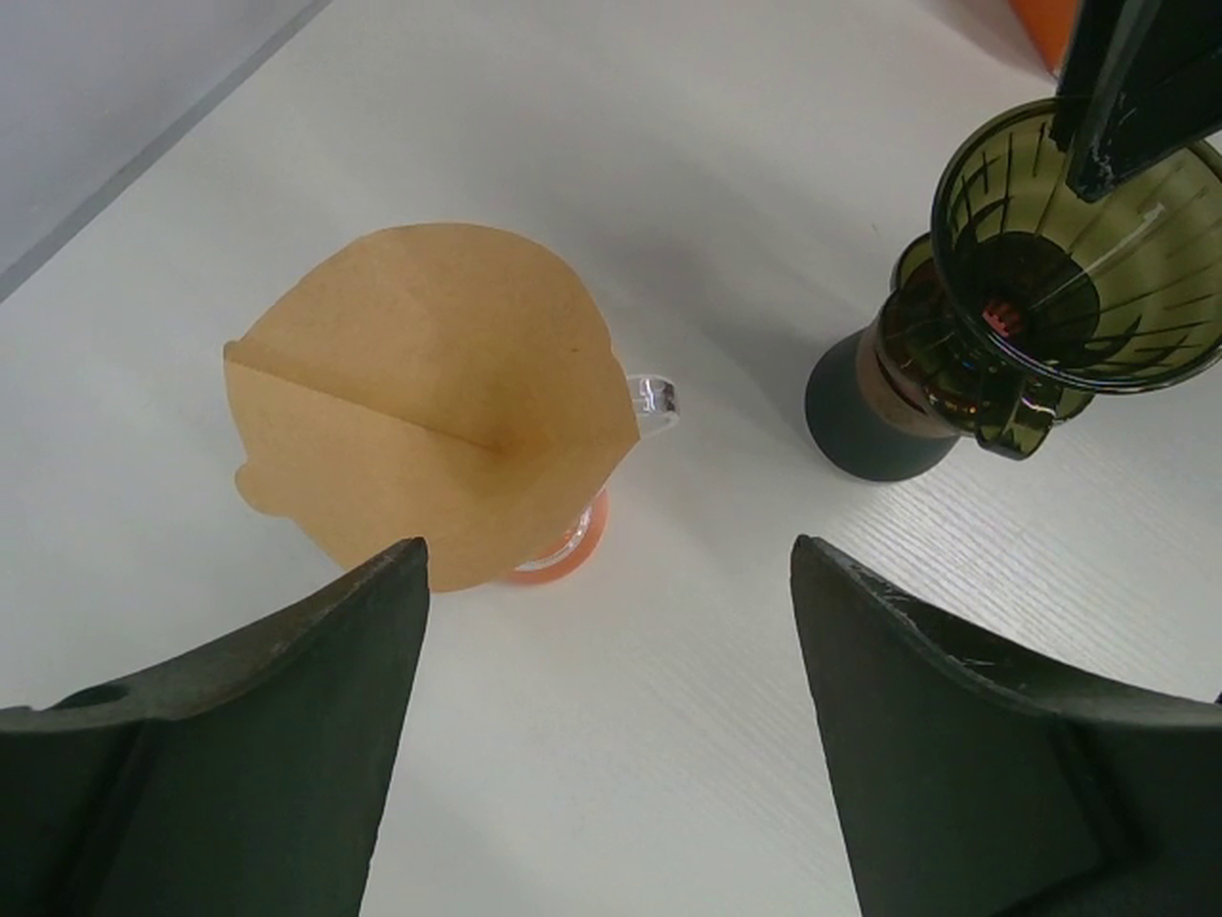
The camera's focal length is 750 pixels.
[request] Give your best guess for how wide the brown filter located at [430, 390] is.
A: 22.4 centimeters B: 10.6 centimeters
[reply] B: 10.6 centimeters
